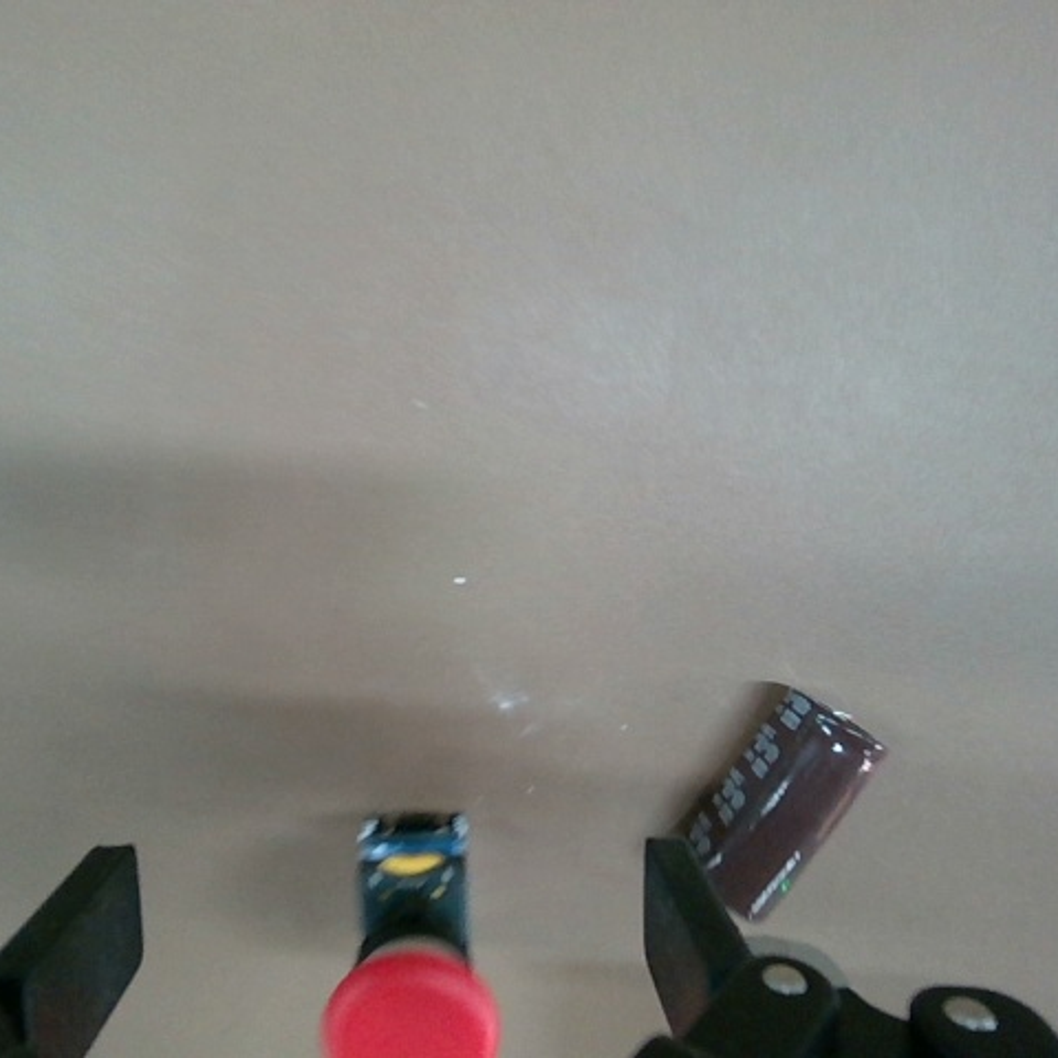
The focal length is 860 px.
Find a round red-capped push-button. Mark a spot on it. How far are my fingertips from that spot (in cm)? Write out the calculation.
Where the fingertips would meet: at (396, 861), depth ≈ 16.4 cm
Round red-capped push-button: at (406, 1003), depth ≈ 18.2 cm
Forward = object depth - fingertip depth = 18.2 - 16.4 = 1.8 cm
Right of the fingertips ≈ 0.1 cm
Down from the fingertips ≈ 3.7 cm
Straight-line distance = sqrt(forward^2 + right^2 + down^2) = sqrt(1.8^2 + 0.1^2 + 3.7^2) = 4.1 cm
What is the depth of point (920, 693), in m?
0.254
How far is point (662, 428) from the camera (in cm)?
24.0
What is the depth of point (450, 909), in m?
0.212
